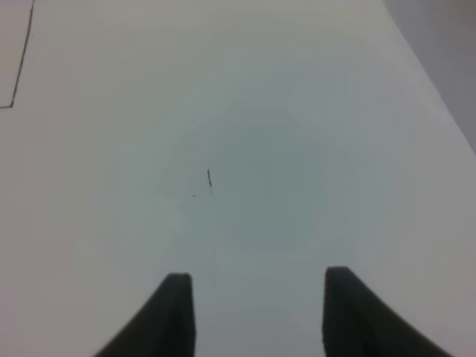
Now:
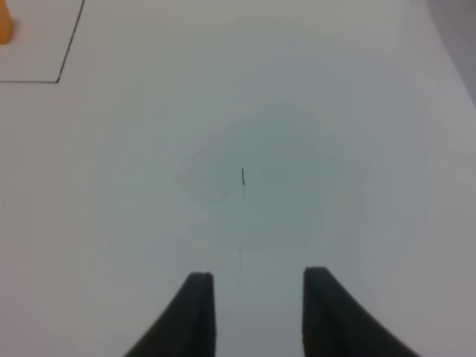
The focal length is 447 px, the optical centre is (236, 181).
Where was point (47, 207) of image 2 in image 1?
[14, 234]
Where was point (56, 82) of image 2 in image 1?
[10, 106]
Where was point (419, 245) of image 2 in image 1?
[388, 222]
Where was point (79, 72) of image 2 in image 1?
[33, 93]
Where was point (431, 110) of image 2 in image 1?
[386, 89]
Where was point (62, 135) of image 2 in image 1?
[22, 159]
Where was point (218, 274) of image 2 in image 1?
[196, 275]
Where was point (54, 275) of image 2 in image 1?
[28, 301]
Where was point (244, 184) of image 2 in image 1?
[211, 184]
